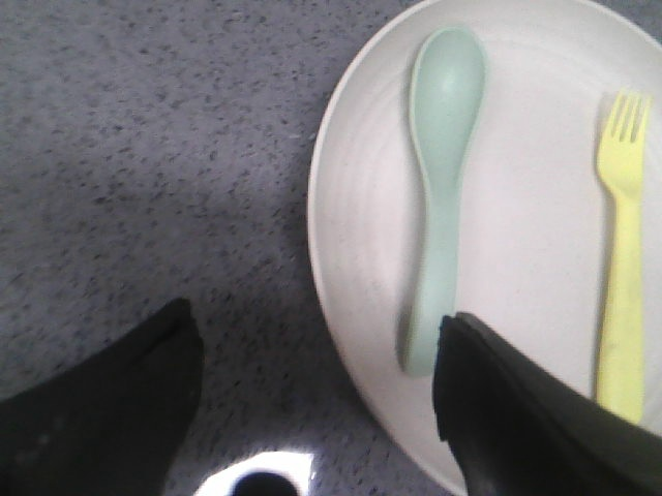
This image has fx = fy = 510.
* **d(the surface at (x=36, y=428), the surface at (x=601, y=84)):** 28.6cm
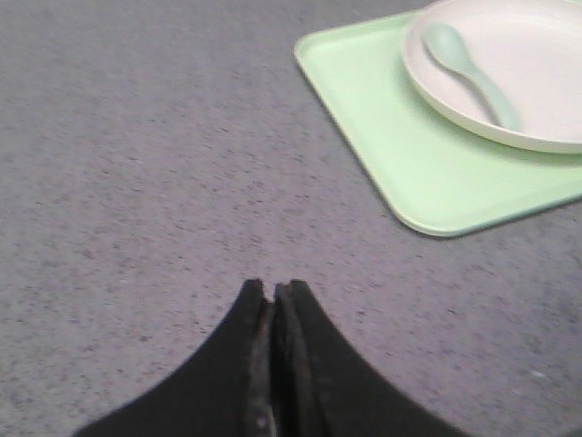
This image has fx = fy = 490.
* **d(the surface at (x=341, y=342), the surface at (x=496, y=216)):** 29.0cm
